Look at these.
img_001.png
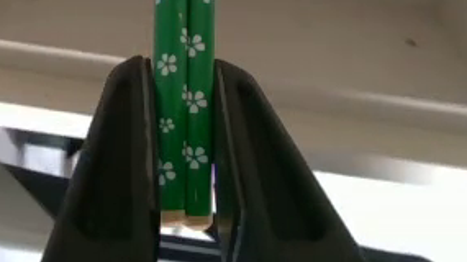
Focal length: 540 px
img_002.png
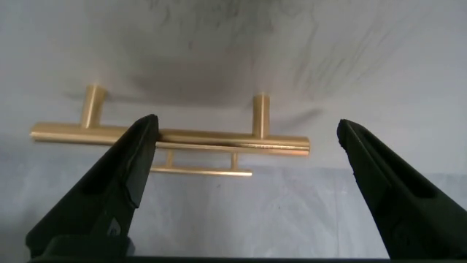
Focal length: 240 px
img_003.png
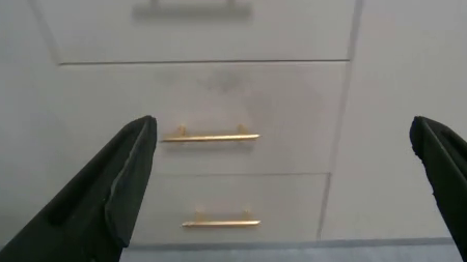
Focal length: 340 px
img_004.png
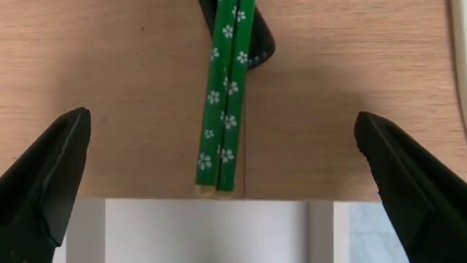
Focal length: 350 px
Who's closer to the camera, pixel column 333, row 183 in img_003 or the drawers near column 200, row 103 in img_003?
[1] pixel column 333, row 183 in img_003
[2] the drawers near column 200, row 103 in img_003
[2]

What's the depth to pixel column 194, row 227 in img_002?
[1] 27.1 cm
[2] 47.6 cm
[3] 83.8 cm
[2]

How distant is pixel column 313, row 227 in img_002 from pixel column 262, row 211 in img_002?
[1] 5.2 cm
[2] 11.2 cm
[2]

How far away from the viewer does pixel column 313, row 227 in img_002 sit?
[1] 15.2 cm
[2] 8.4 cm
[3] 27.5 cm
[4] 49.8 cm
[4]

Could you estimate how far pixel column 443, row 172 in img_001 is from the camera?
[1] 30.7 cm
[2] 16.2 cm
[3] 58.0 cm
[1]

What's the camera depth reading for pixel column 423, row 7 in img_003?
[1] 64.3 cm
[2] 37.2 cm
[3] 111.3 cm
[2]

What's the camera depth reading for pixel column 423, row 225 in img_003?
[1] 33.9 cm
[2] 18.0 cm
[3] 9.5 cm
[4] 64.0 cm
[4]

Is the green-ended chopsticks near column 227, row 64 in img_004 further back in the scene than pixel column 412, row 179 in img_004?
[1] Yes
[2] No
[1]

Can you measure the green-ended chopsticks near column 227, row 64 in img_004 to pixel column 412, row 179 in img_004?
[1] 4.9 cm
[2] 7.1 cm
[2]

